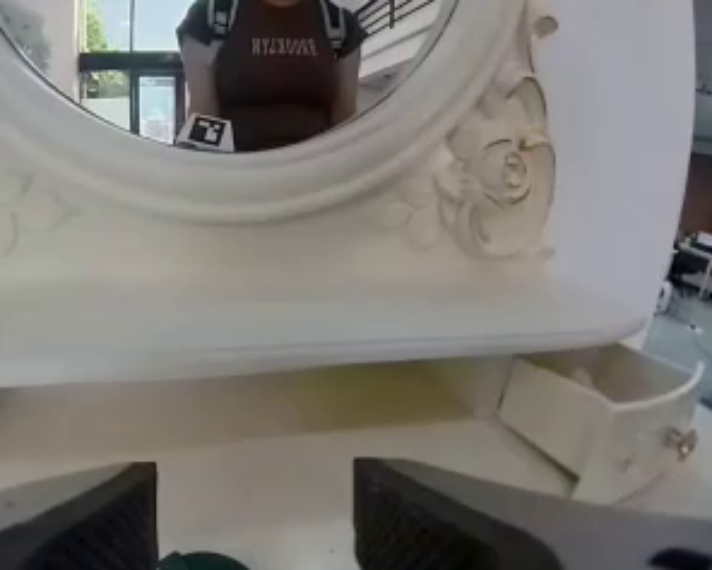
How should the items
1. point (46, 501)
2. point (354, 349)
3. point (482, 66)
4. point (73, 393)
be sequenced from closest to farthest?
point (46, 501)
point (354, 349)
point (73, 393)
point (482, 66)

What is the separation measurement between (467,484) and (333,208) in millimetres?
236

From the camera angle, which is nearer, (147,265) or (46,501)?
(46,501)

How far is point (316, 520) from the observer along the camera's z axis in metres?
0.183

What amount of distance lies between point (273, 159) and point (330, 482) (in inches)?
8.61

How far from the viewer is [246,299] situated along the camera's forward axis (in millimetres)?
236

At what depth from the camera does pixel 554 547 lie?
5.3cm

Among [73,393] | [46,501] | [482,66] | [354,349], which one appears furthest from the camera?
[482,66]

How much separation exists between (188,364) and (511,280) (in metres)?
0.331

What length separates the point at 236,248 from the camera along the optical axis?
26.4 centimetres

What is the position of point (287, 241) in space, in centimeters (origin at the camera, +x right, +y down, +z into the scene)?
(-5.3, -3.4, 28.0)

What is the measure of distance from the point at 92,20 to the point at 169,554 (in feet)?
14.965

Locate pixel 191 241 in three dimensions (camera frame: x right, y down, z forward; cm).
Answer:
(-12.1, -3.3, 24.7)

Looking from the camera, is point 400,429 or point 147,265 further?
point 400,429

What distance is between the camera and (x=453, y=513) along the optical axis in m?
0.066

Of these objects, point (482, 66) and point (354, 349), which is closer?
point (354, 349)

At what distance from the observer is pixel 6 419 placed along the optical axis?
0.174m

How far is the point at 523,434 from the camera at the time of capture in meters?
0.273

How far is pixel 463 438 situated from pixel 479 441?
1.4 cm

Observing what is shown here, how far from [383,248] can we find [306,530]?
0.733ft

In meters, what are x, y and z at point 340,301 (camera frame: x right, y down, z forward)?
(-0.011, 0.012, 0.255)

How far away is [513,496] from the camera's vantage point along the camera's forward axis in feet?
0.239

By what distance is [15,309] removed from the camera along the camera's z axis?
0.540ft
